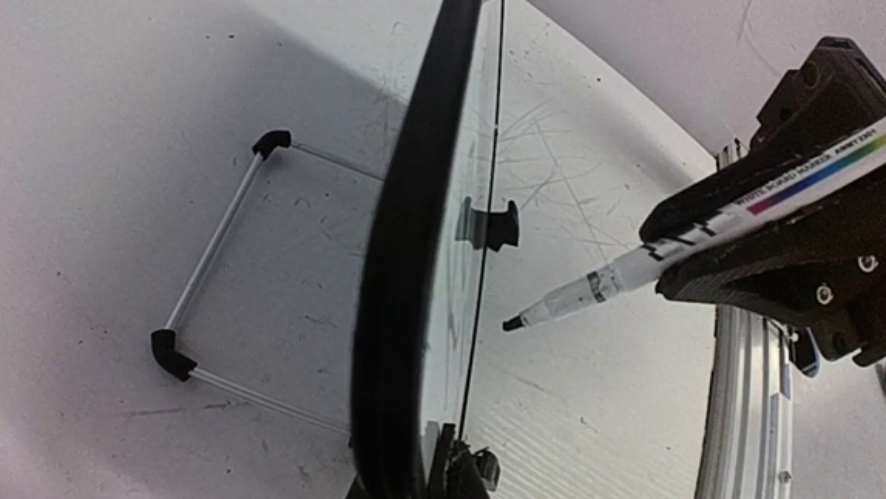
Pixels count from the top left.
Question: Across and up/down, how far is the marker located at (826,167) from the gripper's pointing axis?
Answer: Right 0.102 metres, up 0.047 metres.

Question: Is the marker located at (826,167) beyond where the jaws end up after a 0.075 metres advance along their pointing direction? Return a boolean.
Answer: False

